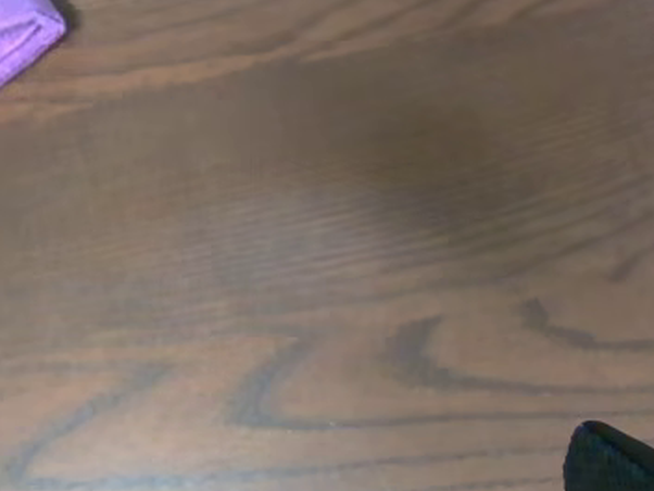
What distance is the surface at (540, 152) from the camera at?
Options: 76 centimetres | 38 centimetres
-> 38 centimetres
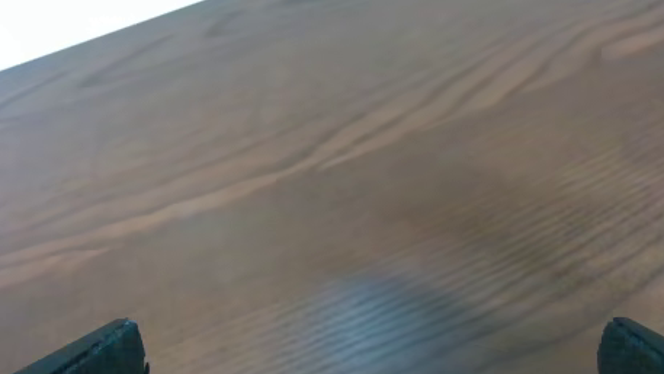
What distance is the surface at (106, 42) from the camera at?
Options: 112 centimetres | 55 centimetres
-> 55 centimetres
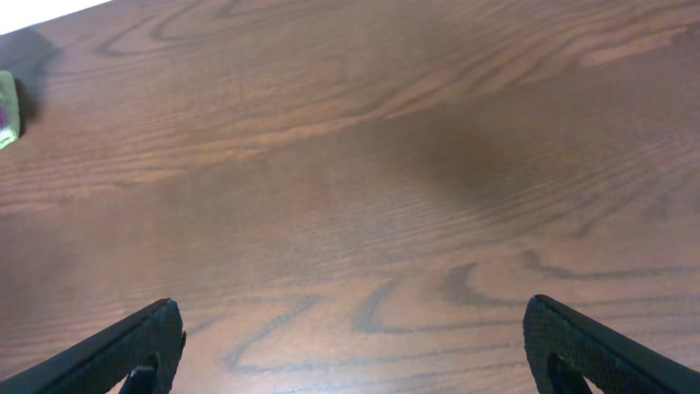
What distance is the surface at (211, 340) from the camera at?
Options: 10 centimetres | 16 centimetres | 36 centimetres | 24 centimetres
-> 36 centimetres
